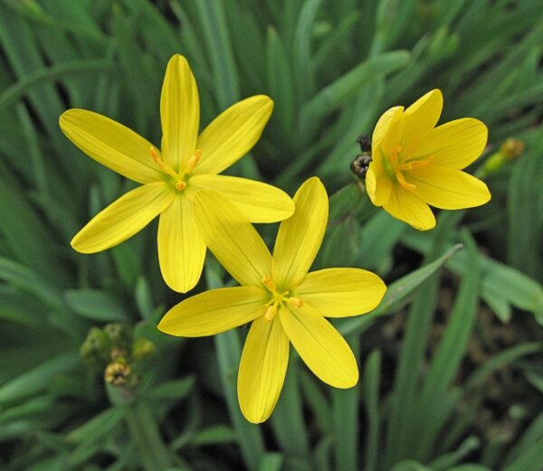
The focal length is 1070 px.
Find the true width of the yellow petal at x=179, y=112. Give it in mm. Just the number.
5
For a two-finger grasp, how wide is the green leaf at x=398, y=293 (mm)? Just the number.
3
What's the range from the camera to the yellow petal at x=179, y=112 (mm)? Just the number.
141
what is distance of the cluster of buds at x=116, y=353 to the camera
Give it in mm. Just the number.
139
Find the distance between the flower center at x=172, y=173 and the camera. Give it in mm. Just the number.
141
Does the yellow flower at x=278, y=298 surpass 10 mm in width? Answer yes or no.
Yes
